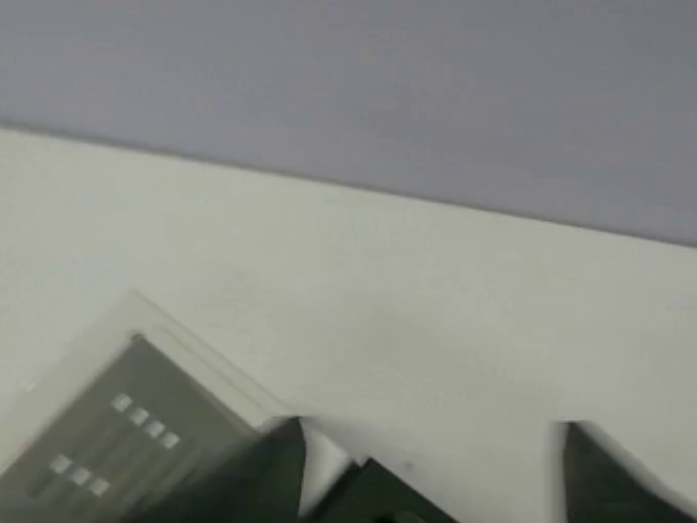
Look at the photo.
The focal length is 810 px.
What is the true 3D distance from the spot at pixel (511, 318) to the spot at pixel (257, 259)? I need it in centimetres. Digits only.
14.6

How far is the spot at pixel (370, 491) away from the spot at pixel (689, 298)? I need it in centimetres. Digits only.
22.8

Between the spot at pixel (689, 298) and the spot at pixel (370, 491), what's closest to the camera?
spot at pixel (370, 491)

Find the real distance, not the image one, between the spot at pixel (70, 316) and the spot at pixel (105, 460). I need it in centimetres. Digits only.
18.2

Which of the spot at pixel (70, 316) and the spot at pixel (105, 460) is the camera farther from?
spot at pixel (70, 316)

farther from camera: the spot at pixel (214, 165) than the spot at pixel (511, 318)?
yes

